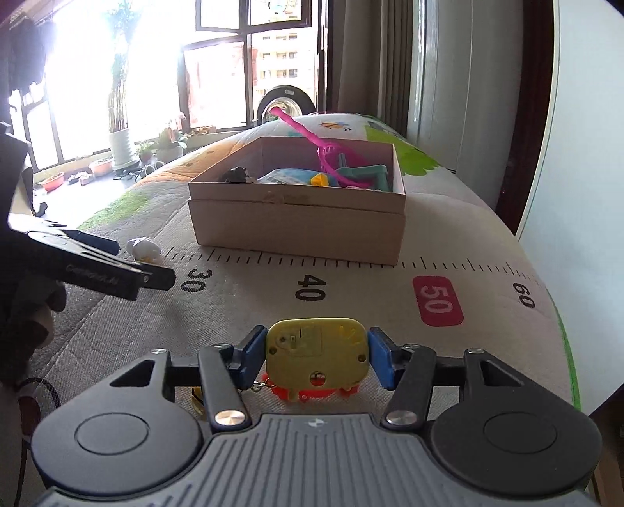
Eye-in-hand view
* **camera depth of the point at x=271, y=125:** 64.5 centimeters
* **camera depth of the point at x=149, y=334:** 18.7 centimeters
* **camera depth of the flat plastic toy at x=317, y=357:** 11.3 centimeters
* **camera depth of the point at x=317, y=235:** 25.0 centimeters
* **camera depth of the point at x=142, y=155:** 231.0 centimeters
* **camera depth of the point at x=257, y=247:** 27.1 centimeters
